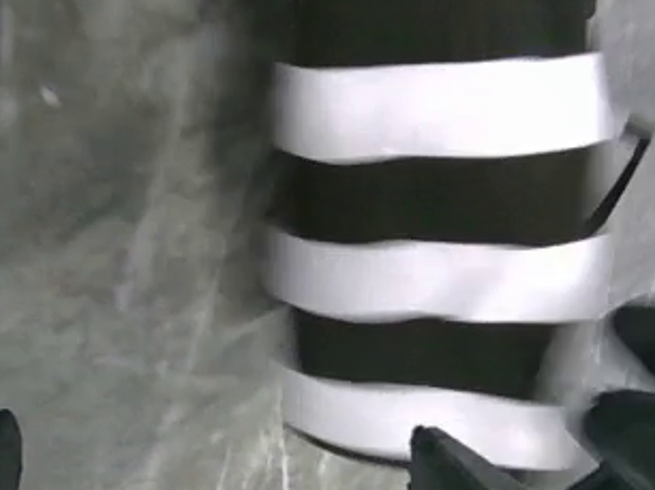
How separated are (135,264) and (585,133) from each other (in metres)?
0.114

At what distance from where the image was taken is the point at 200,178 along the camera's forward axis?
22.7 cm

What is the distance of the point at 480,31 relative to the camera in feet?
0.546

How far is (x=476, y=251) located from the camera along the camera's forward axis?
0.182 m

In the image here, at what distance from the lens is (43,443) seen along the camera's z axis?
214mm

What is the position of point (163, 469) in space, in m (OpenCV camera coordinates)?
(-0.050, 0.069, 0.248)

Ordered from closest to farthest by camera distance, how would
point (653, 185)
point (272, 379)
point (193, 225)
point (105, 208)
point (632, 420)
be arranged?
point (632, 420), point (105, 208), point (193, 225), point (272, 379), point (653, 185)

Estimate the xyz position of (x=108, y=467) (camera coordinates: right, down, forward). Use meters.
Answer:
(-0.063, 0.064, 0.232)

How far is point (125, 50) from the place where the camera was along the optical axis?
201 millimetres

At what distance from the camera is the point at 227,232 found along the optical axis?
240 mm

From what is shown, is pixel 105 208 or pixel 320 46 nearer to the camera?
pixel 320 46

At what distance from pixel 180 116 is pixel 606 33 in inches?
7.87

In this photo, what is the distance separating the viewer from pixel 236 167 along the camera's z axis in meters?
0.235

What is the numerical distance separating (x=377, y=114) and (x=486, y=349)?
58 mm

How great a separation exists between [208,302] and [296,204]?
6.4 cm

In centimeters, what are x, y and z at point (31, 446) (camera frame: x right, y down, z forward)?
(-7.9, 5.3, 21.2)

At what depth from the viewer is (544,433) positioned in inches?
7.81

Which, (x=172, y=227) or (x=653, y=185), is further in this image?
(x=653, y=185)

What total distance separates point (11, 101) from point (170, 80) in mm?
42

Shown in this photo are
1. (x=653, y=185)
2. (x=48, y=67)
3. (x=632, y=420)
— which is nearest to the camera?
(x=632, y=420)

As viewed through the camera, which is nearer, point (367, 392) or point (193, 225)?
point (367, 392)

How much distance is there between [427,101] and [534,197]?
0.030m

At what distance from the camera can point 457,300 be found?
186 mm
